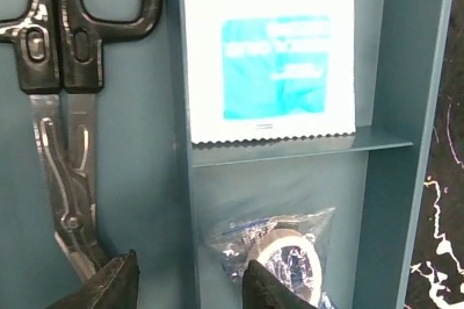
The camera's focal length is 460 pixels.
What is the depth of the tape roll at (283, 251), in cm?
17.9
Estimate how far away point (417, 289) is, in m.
0.206
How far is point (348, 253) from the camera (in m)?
0.189
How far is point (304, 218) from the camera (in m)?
0.171
